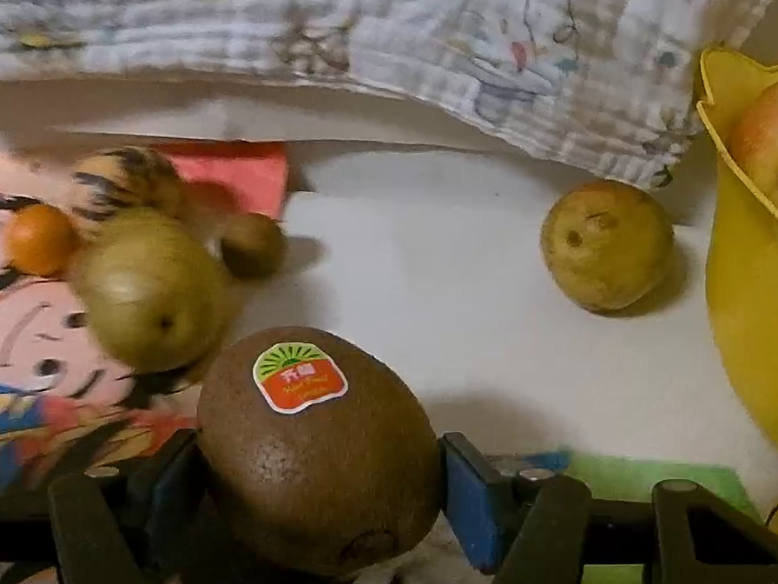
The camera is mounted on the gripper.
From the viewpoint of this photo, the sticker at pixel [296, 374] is 5.1 inches away.
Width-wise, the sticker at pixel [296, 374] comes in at 0.6 inches.
